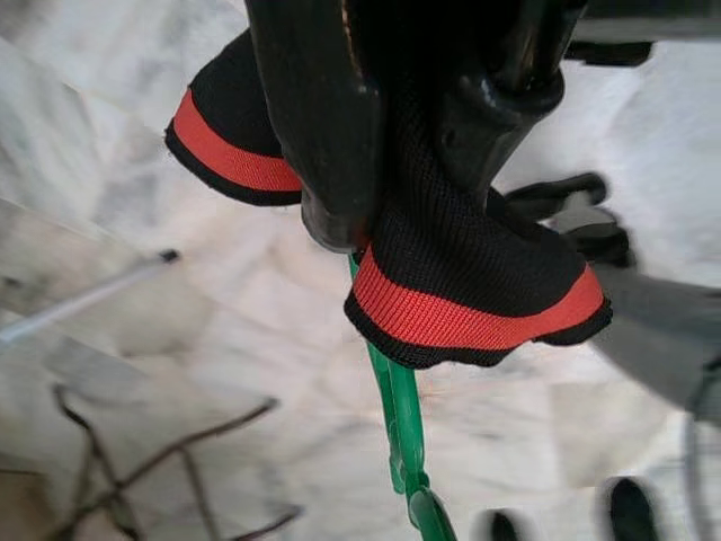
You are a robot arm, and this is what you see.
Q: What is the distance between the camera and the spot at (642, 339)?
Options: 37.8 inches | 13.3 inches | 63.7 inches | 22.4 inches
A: 13.3 inches
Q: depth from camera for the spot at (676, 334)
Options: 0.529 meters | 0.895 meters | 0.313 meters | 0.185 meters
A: 0.313 meters
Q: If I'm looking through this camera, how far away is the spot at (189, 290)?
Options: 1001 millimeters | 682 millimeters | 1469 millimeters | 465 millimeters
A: 1001 millimeters
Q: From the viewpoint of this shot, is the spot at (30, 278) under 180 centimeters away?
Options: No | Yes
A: Yes
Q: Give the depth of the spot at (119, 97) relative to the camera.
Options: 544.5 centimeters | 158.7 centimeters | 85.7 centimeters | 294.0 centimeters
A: 85.7 centimeters
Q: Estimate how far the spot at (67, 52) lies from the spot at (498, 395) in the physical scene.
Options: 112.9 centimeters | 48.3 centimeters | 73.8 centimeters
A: 112.9 centimeters
